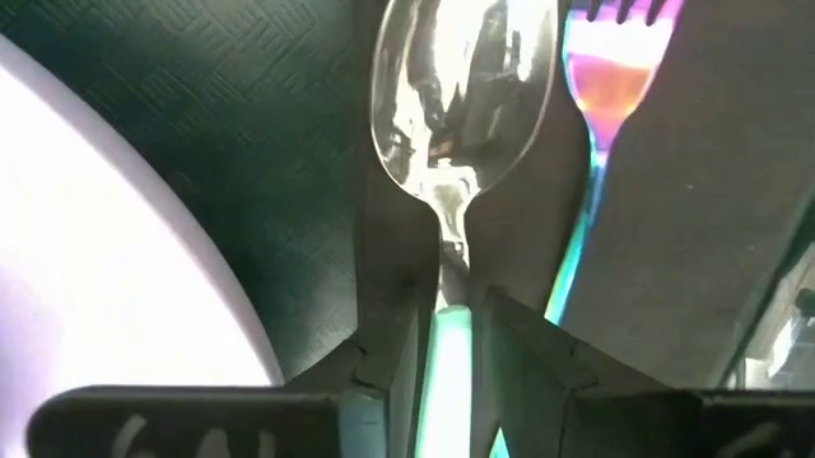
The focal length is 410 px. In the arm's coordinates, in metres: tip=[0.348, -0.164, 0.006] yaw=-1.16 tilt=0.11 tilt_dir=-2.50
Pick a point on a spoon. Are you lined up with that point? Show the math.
Spoon: at (461, 94)
Where the gripper would land: (447, 287)
Gap right in the image ≈ 0.001 m
Gap up in the image ≈ 0.051 m
Image right, in the arm's axes = (cos(yaw), sin(yaw)) = (cos(-1.16), sin(-1.16)) = (0.399, -0.917)
Image up, in the arm's axes = (-sin(yaw), cos(yaw)) = (0.917, 0.399)
Move = gap right × image right + gap up × image up = 0.001 × (0.399, -0.917) + 0.051 × (0.917, 0.399) = (0.047, 0.019) m
New position = tip + move = (0.348, -0.164) + (0.047, 0.019) = (0.395, -0.145) m
Distance to move = √(0.047² + 0.019²) = 0.051 m
Lined up (within 0.02 m)? 0.051 ≥ 0.02, so no
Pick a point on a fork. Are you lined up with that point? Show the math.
Fork: at (599, 152)
Where the gripper would land: (447, 287)
Gap right in the image ≈ 0.038 m
Gap up in the image ≈ 0.037 m
Image right, in the arm's axes = (cos(yaw), sin(yaw)) = (cos(-1.16), sin(-1.16)) = (0.399, -0.917)
Image up, in the arm's axes = (-sin(yaw), cos(yaw)) = (0.917, 0.399)
Move = gap right × image right + gap up × image up = 0.038 × (0.399, -0.917) + 0.037 × (0.917, 0.399) = (0.049, -0.020) m
New position = tip + move = (0.348, -0.164) + (0.049, -0.020) = (0.397, -0.184) m
Distance to move = √(0.049² + (-0.020)²) = 0.053 m
Lined up (within 0.02 m)? 0.053 ≥ 0.02, so no
